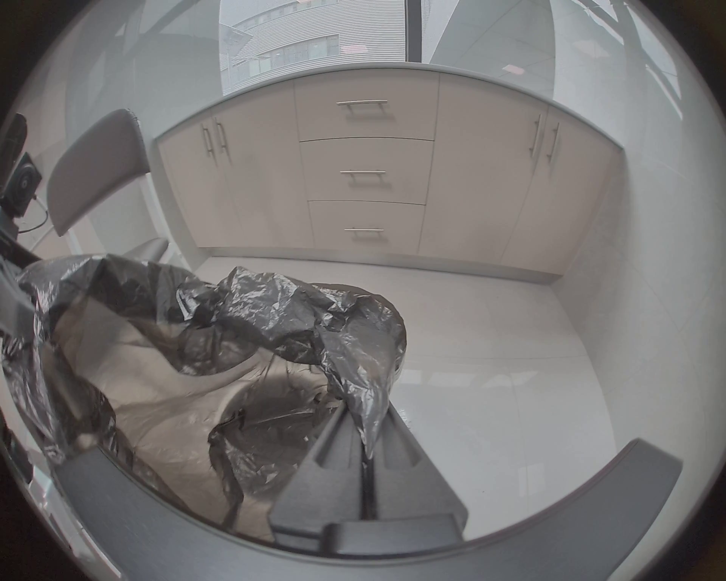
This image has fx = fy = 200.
estimated depth of pixel x=484, y=186 ... 56 cm
spatial distance pixel x=414, y=409 to pixel x=452, y=255 ... 61 cm
more distant of pixel x=452, y=255 / pixel x=474, y=177 ... pixel x=452, y=255
nearer the camera, pixel x=366, y=278 or pixel x=483, y=405 ... pixel x=483, y=405
sensor-to-pixel x=507, y=428 distance ... 41 cm
